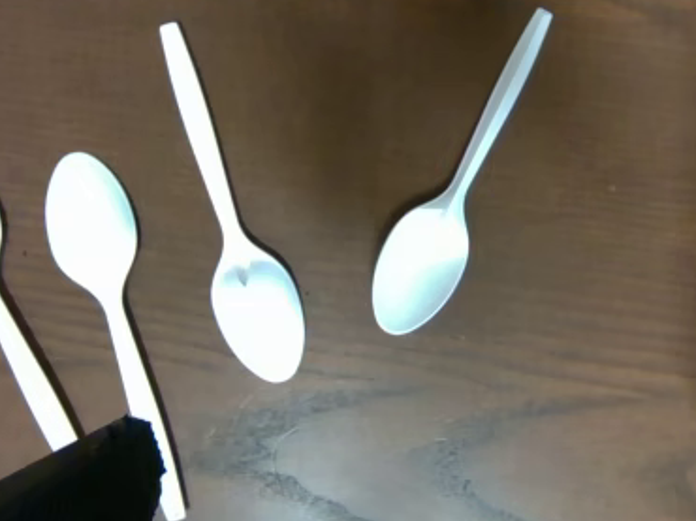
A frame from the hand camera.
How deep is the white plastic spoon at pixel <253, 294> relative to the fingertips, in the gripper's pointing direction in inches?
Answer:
6.5in
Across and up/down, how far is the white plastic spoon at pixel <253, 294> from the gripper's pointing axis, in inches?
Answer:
3.3in to the left, 2.9in down
